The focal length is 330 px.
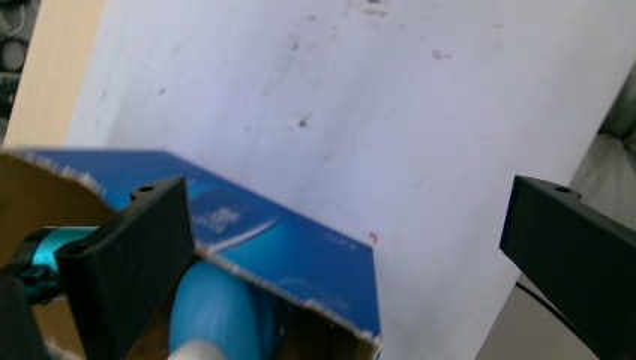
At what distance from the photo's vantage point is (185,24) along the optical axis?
1.099ft

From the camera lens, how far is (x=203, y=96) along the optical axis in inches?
13.41

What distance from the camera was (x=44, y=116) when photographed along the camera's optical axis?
1.233ft

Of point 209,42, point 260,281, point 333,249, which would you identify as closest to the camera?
point 260,281

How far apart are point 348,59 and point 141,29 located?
22.1 centimetres

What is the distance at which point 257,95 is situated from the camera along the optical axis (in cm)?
33.3

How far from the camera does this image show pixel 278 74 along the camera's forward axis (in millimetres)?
329

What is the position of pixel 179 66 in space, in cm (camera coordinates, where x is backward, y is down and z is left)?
(-34.1, -11.9, 14.6)

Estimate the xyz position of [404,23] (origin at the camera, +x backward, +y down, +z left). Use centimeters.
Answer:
(-31.0, -15.0, -8.2)

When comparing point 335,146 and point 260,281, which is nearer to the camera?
point 260,281

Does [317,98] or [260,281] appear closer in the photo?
[260,281]

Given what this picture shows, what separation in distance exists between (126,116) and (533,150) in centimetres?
41.9

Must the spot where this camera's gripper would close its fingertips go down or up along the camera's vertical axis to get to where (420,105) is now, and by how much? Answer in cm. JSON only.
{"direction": "up", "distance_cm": 8.0}

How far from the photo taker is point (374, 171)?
1.075 feet

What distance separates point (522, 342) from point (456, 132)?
793 millimetres

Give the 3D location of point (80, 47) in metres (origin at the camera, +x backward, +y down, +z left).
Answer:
(-0.359, -0.148, 0.265)

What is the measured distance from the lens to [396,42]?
1.025 feet

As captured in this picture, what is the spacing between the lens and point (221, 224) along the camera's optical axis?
0.738 ft

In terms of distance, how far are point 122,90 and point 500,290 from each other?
448 millimetres

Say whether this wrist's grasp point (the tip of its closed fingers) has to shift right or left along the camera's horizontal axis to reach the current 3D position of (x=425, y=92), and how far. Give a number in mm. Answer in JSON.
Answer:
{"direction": "right", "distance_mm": 94}

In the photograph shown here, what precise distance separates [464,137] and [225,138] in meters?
0.240

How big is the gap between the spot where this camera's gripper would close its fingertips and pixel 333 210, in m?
0.224

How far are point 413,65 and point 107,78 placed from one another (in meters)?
0.324

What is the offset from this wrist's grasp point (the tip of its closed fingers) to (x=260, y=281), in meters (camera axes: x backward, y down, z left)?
(-0.065, 0.048, 0.041)

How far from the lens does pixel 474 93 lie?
309mm

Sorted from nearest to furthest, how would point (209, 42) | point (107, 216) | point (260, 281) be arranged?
1. point (260, 281)
2. point (107, 216)
3. point (209, 42)
